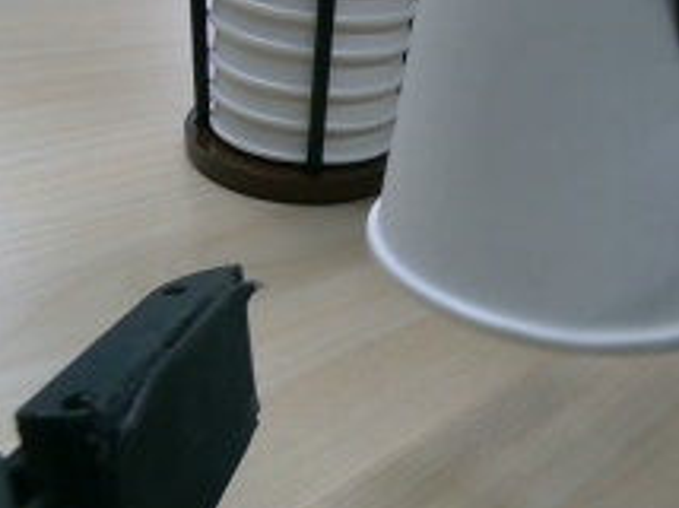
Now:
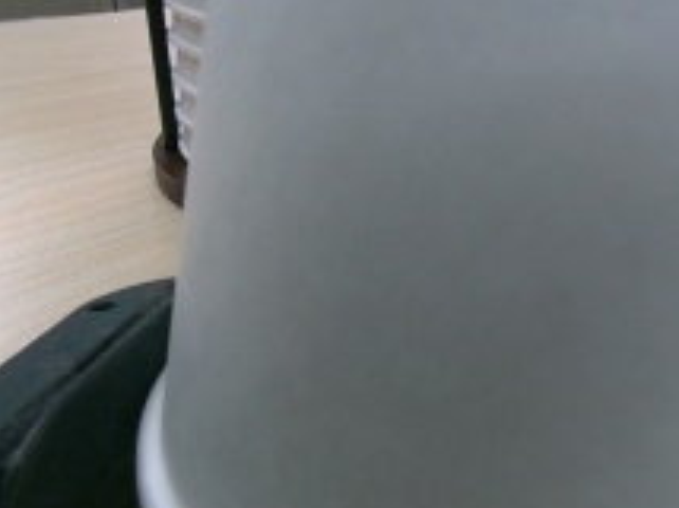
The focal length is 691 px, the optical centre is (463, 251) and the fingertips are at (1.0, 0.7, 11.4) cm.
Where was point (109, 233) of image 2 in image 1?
[147, 199]
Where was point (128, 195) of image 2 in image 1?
[161, 165]
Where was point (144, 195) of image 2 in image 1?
[177, 166]
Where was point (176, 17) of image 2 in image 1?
out of view
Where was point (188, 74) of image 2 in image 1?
[228, 54]
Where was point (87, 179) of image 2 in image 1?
[120, 148]
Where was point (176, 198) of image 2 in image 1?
[208, 171]
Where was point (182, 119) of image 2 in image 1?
[215, 96]
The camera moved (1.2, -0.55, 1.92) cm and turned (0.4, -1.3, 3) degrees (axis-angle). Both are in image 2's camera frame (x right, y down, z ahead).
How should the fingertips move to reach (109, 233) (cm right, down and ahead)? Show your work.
Same point in image 1: (147, 199)
Lens distortion: small
Corrected for the turn = (147, 199) rotated by (-0.4, 1.3, -3) degrees = (164, 220)
Shift in x = 164 − 109 = 55 px
Pixels from centre = 164 − 463 = -299 px
Depth = (focal length × move right − pixels from centre × move ahead) ÷ shift = (691 × 1.2 − (-299) × 1.92) ÷ 55 = (829.2 − (-574.08)) ÷ 55 = 1403.28 ÷ 55 = 25.5 cm
Right of the camera = (x − centre x) × depth ÷ focal length = (109 − 463) × 25.5 ÷ 691 = -13.1 cm
Down from the camera = (y − centre y) × depth ÷ focal length = (233 − 251) × 25.5 ÷ 691 = -0.7 cm
Offset = (right, down, depth) − fingertips = (-13.1, -0.7, 25.5) − (1.0, 0.7, 11.4) = (-14.1, -1.4, 14.1) cm
Would the fingertips close on that exact spot? no
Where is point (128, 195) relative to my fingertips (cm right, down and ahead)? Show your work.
Same point in image 1: (161, 165)
Lens distortion: small
Corrected for the turn = (161, 165) rotated by (-0.4, 1.3, -3) degrees = (176, 186)
Shift in x = 176 − 128 = 48 px
Pixels from centre = 176 − 463 = -287 px
Depth = (focal length × move right − pixels from centre × move ahead) ÷ shift = (691 × 1.2 − (-287) × 1.92) ÷ 48 = (829.2 − (-551.04)) ÷ 48 = 1380.24 ÷ 48 = 28.8 cm
Right of the camera = (x − centre x) × depth ÷ focal length = (128 − 463) × 28.8 ÷ 691 = -14.0 cm
Down from the camera = (y − centre y) × depth ÷ focal length = (195 − 251) × 28.8 ÷ 691 = -2.3 cm
Offset = (right, down, depth) − fingertips = (-14.0, -2.3, 28.8) − (1.0, 0.7, 11.4) = (-15.0, -3.0, 17.4) cm
Would the fingertips close on that exact spot? no
